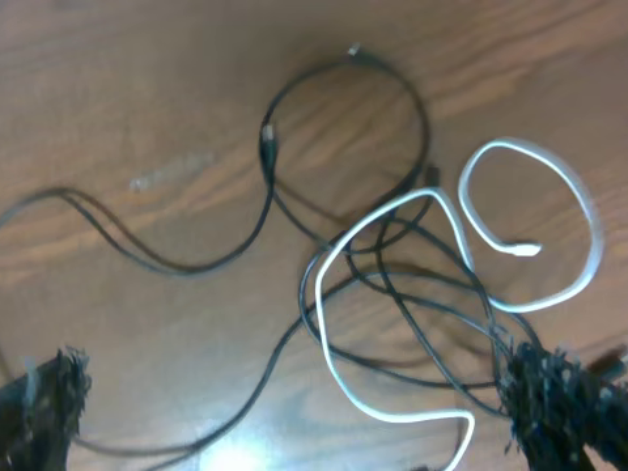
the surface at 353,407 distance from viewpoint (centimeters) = 36.4
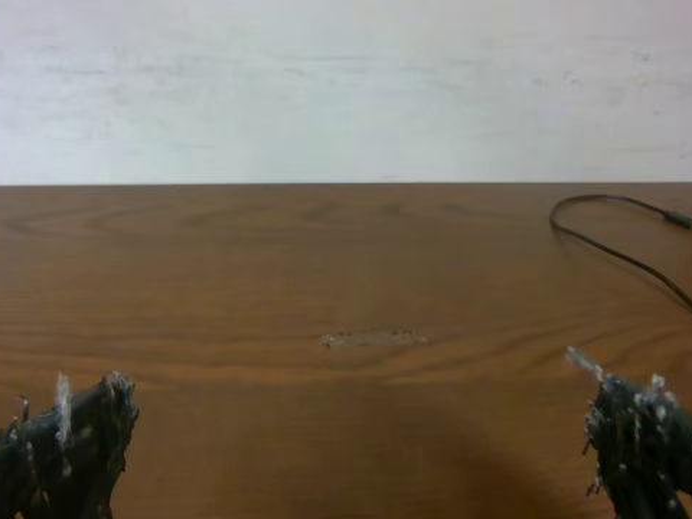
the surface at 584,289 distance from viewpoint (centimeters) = 42.1
